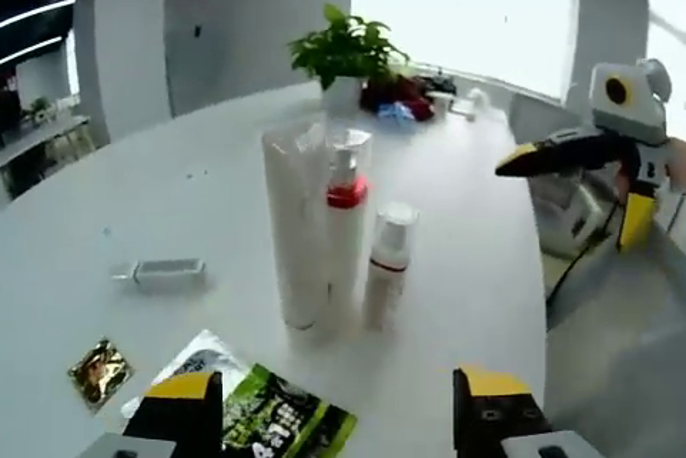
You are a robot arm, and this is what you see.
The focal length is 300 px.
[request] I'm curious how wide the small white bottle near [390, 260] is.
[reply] About 1.0 in, judging by the image.
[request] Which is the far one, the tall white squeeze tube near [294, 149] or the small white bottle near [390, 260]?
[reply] I think the small white bottle.
